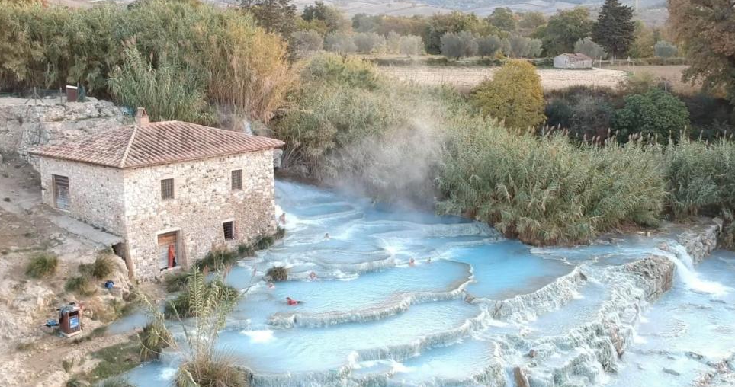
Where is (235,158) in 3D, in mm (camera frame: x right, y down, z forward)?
(-4233, -1141, 23517)

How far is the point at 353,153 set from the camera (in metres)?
32.7

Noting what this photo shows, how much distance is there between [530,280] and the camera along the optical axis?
2241cm

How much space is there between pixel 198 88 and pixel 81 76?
16.6 feet

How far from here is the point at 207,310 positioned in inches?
646

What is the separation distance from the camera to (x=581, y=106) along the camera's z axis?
138 ft

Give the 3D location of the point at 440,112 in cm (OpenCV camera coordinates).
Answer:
(355, -397, 3592)

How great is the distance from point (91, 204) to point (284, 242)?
6.65m

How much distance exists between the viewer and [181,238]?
2204 centimetres

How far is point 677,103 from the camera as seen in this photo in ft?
130

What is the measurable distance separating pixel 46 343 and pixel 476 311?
10950 millimetres

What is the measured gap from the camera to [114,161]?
67.3 ft

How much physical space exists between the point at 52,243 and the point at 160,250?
2.99 metres

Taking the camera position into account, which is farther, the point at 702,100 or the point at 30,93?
the point at 702,100

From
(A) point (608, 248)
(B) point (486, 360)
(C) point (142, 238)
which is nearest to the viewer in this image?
(B) point (486, 360)

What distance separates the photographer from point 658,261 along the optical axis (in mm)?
24522

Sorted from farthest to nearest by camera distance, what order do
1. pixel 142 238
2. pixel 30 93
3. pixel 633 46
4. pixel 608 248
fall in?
1. pixel 633 46
2. pixel 30 93
3. pixel 608 248
4. pixel 142 238

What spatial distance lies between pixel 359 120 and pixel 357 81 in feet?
23.9

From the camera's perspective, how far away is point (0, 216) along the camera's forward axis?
22.1 meters

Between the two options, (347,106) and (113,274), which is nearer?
(113,274)

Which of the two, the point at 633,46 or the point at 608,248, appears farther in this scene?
the point at 633,46

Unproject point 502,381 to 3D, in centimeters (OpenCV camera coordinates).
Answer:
(307, 430, 1681)

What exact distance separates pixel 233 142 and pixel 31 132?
8394 millimetres
